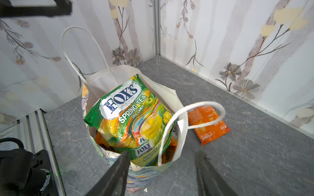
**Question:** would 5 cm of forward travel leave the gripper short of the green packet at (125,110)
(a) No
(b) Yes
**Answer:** b

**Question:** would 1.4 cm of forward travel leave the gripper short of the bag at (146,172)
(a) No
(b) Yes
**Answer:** b

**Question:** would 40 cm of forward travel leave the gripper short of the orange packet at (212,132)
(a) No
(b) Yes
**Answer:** a

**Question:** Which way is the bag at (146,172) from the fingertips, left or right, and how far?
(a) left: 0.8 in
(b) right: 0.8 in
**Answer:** a

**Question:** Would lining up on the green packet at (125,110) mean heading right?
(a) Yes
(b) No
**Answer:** b

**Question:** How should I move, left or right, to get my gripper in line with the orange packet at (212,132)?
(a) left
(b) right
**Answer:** b

